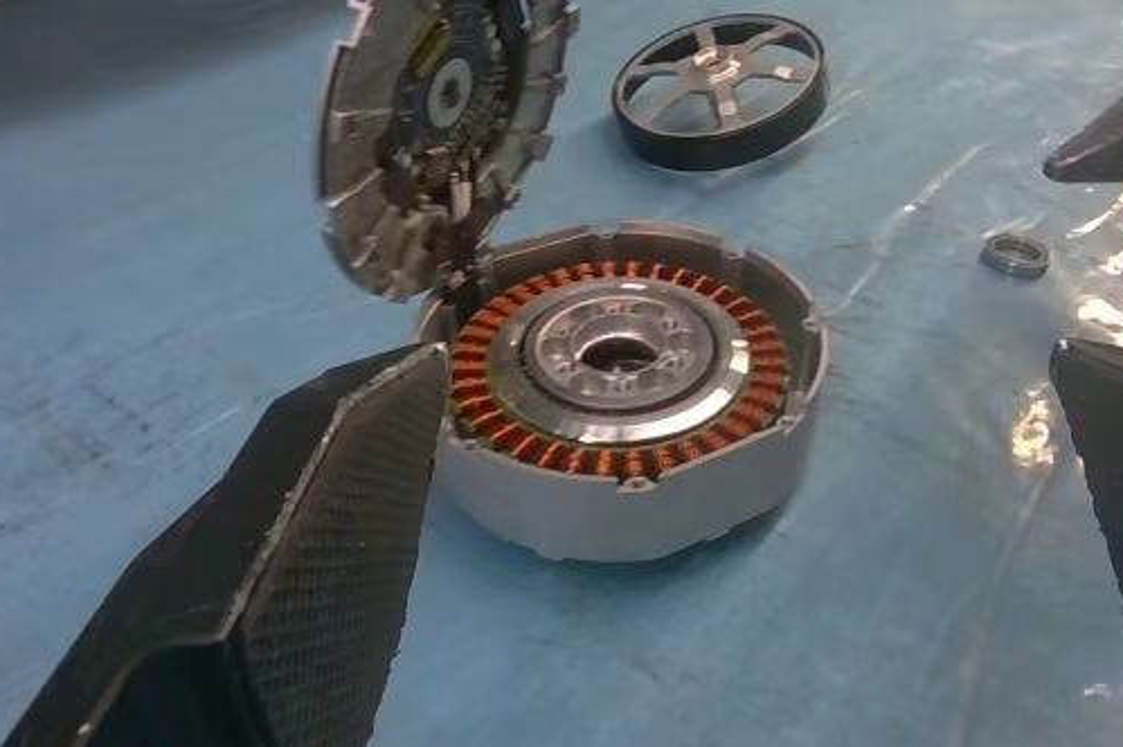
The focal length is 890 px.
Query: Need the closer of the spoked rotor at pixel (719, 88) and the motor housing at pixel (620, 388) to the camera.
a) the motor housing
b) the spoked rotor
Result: a
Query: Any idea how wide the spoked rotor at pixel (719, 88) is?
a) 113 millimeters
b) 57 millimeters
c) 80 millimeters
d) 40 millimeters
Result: c
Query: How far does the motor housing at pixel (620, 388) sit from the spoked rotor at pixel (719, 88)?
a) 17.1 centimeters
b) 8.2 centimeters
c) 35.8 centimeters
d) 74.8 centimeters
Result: a
